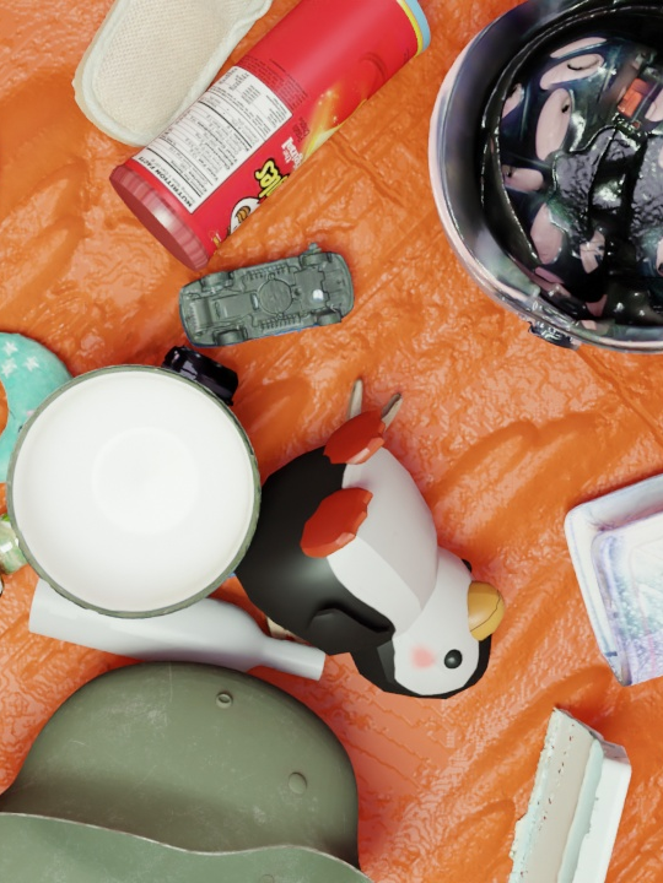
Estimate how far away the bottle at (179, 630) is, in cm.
75.7
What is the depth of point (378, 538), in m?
0.664
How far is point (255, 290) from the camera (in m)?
0.742
